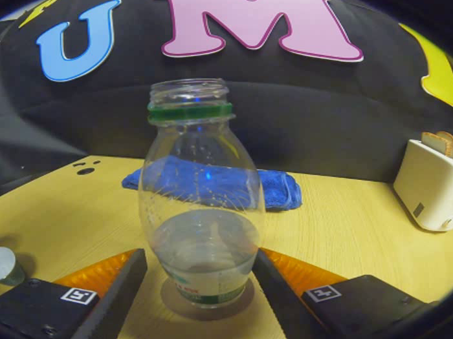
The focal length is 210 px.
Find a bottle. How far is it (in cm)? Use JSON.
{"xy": [200, 186], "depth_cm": 8.4}
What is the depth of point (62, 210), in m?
0.33
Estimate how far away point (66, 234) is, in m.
0.27
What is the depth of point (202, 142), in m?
0.08
